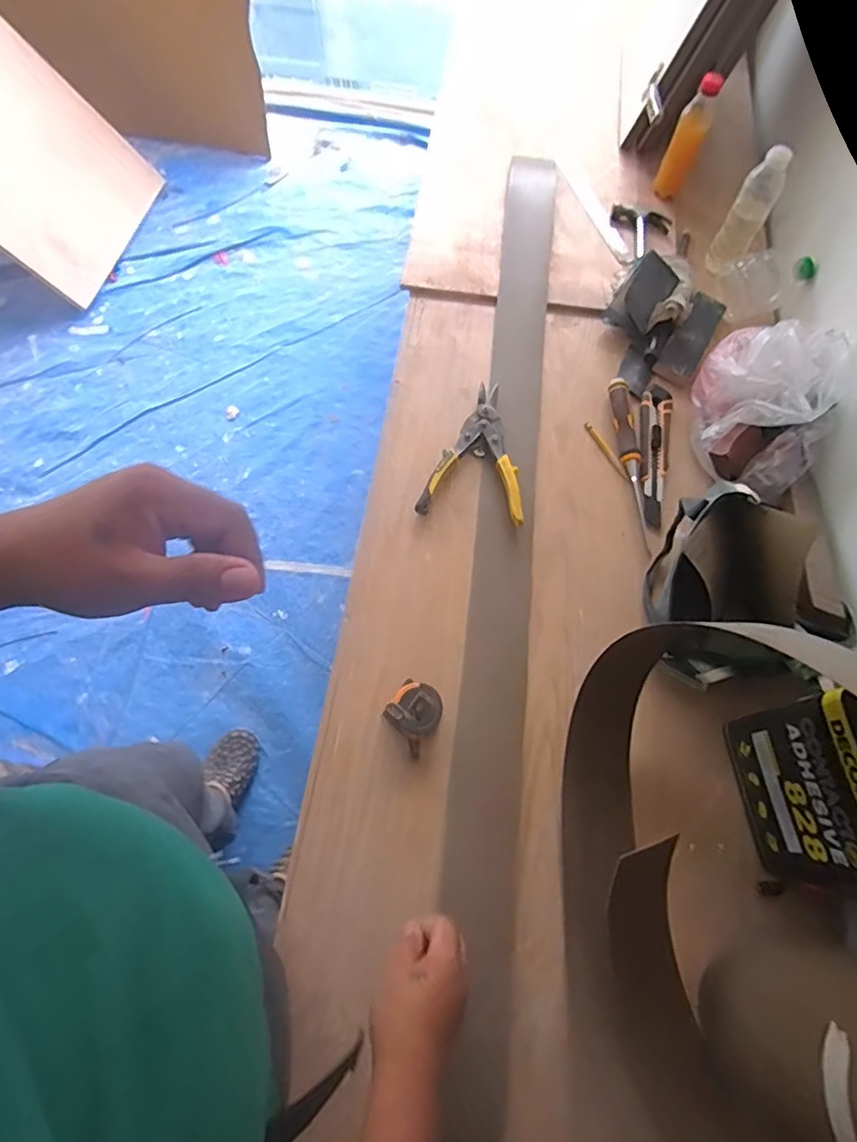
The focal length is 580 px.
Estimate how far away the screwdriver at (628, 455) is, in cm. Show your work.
Edge pixels: (618, 377), (647, 554)
Actual span parallel to the image plane ≈ 25.6 cm
Span in pixels = √((647 - 618)² + (554 - 377)²) = 179 px
Depth = focal length · actual span / span in pixels = 580 · 25.6 / 179 = 82.9 cm
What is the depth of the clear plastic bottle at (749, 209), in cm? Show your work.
Edge pixels: (785, 145), (716, 274)
Actual span parallel to the image plane ≈ 23.0 cm
Span in pixels = √((785 - 716)² + (274 - 145)²) = 146 px
Depth = focal length · actual span / span in pixels = 580 · 23.0 / 146 = 91.4 cm
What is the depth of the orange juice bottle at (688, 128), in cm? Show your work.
Edge pixels: (714, 71), (661, 199)
Actual span parallel to the image plane ≈ 23.6 cm
Span in pixels = √((714 - 661)² + (199 - 71)²) = 139 px
Depth = focal length · actual span / span in pixels = 580 · 23.6 / 139 = 98.5 cm
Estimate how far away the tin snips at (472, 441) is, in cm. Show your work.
Edge pixels: (497, 385), (419, 515)
Actual span parallel to the image plane ≈ 21.7 cm
Span in pixels = √((497 - 419)² + (515 - 385)²) = 152 px
Depth = focal length · actual span / span in pixels = 580 · 21.7 / 152 = 82.8 cm
